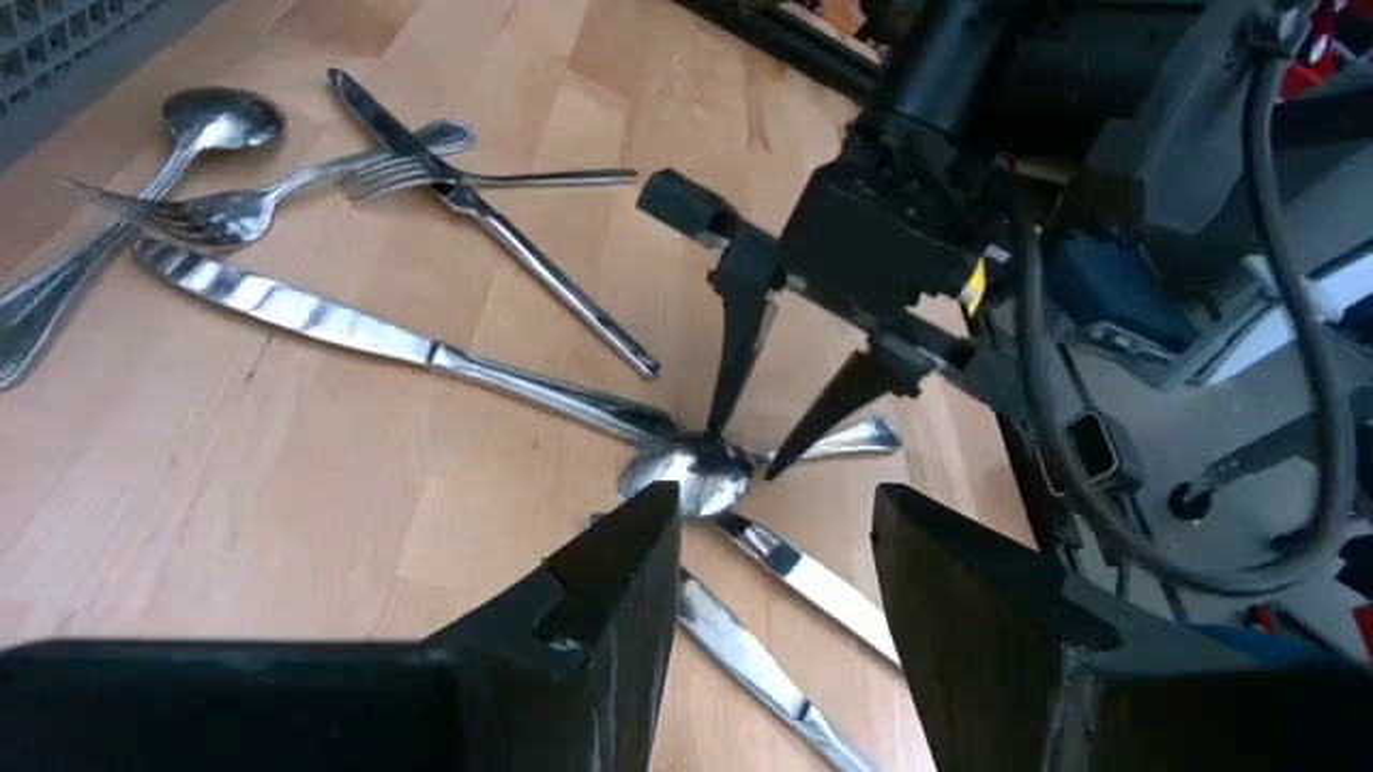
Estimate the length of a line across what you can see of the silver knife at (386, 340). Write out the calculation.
Physical size ≈ 20.5 cm
Endpoints: (141, 258), (667, 435)
Size in pixels = sqrt((667 - 141)^2 + (435 - 258)^2) = 555 px
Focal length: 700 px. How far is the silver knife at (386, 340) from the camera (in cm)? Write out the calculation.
Depth = focal length * physical size / size in pixels = 700 * 20.5 / 555 = 25.9 cm
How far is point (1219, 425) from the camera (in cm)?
246.4
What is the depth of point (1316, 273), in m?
1.563
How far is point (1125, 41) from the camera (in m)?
0.209
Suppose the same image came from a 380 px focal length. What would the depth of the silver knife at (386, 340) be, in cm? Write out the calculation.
Depth = focal length * physical size / size in pixels = 380 * 20.5 / 555 = 14.0 cm
